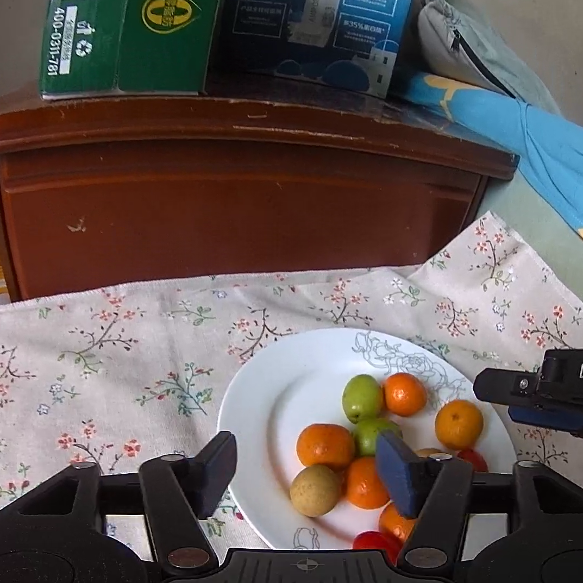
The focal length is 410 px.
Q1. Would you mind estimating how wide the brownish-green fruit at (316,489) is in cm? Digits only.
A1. 2.9

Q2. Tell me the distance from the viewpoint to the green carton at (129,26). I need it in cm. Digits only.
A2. 17.3

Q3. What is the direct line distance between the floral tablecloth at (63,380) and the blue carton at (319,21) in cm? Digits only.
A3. 48.2

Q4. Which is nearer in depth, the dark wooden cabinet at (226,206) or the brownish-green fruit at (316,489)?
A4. brownish-green fruit

